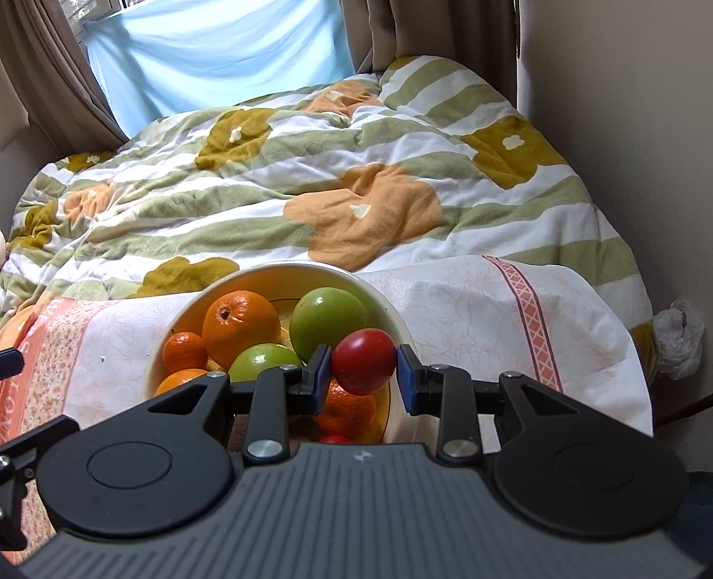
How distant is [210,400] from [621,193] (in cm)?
92.2

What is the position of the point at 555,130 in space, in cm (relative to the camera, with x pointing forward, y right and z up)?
(86.5, 63.0, 46.3)

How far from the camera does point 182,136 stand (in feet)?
2.981

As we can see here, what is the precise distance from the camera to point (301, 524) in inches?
1.52

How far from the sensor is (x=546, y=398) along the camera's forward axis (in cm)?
7.6

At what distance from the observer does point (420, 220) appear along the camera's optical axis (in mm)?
557

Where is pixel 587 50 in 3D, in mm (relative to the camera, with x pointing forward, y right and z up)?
(564, 596, 588)

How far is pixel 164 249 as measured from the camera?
649 mm

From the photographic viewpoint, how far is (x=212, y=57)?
3.521 ft

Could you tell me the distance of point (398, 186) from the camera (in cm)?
59.4

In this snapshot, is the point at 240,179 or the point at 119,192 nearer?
the point at 240,179

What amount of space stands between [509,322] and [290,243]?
419 mm

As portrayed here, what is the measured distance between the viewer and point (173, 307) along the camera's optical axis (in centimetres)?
30.1

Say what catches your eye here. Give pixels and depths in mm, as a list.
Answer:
- red fruit [364,368]: 127 mm

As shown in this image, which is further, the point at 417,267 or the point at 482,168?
the point at 482,168

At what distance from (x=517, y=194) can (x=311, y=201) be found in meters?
0.387

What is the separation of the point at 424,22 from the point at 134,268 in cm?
107.2

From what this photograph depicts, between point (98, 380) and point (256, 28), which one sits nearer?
point (98, 380)
